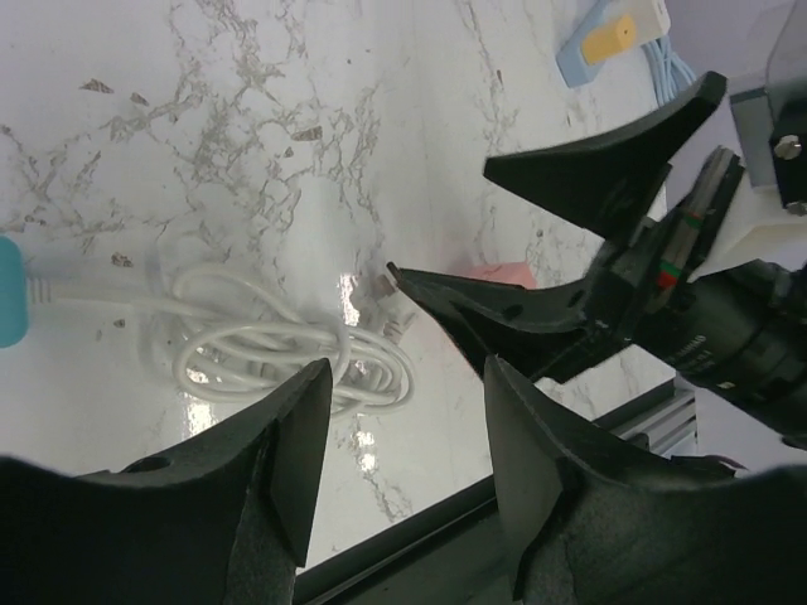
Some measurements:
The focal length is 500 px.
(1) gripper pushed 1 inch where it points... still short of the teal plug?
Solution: Yep.
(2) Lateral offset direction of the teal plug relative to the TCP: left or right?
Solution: Left.
